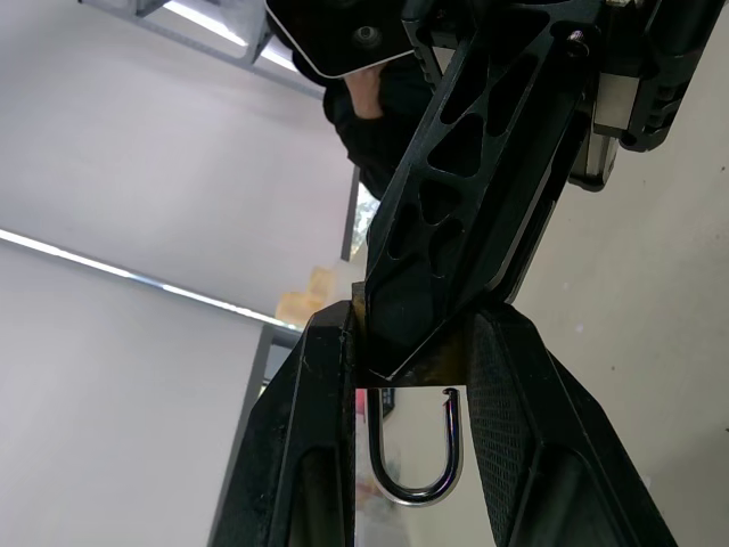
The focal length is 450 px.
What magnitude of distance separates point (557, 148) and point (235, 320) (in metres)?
0.83

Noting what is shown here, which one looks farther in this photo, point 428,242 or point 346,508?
point 428,242

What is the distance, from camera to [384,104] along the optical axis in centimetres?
88.2

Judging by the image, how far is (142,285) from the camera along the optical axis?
85.4 centimetres

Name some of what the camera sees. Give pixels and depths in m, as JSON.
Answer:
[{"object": "brass padlock", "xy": [414, 370], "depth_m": 0.090}]

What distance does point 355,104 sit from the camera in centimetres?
87.7

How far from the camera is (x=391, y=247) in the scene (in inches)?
3.54

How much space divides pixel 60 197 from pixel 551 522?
105.9 cm

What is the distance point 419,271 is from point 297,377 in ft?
0.11

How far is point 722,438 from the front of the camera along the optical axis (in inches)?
6.13

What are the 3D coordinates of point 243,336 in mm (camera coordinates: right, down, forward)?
(-231, 121, 853)

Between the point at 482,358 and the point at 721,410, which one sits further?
the point at 721,410

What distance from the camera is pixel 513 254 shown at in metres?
0.09

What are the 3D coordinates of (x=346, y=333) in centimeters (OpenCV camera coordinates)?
(-0.3, 1.1, 7.9)

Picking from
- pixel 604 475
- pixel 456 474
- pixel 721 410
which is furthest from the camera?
pixel 721 410

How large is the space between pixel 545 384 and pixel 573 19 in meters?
0.07

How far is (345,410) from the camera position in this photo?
0.217 feet

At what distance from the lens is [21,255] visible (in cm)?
81.5
